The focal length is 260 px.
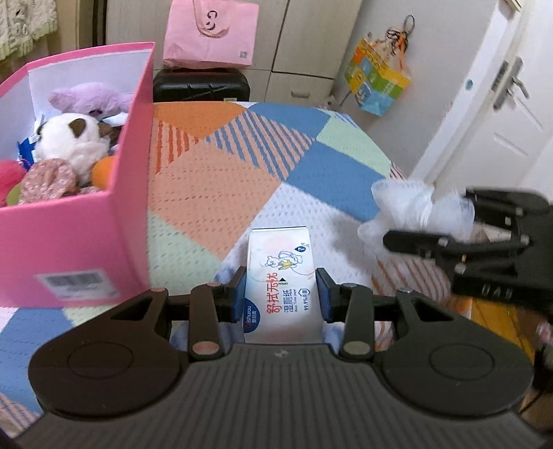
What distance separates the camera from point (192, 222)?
22.5cm

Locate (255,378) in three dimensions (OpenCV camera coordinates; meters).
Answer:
(-0.005, 0.036, 0.047)

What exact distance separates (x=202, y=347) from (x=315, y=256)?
0.599 ft

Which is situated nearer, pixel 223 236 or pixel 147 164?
pixel 223 236

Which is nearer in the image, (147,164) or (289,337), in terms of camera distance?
(289,337)

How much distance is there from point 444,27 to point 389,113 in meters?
0.420

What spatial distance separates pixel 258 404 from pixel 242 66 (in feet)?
3.195

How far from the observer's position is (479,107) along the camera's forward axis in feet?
2.021

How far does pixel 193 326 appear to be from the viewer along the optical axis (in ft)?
0.229

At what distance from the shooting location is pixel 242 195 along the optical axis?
263mm

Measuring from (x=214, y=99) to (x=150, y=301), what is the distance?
85.8 cm

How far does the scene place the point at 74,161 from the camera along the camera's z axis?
0.172 m

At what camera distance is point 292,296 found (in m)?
0.138

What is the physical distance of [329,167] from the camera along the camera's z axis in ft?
1.097

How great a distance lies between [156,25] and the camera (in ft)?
2.247

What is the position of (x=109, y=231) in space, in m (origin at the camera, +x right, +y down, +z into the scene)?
(-0.077, 0.008, 0.099)

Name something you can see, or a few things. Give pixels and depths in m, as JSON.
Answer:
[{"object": "pink box", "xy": [76, 241], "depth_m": 0.094}]

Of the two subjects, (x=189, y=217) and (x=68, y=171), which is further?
(x=189, y=217)
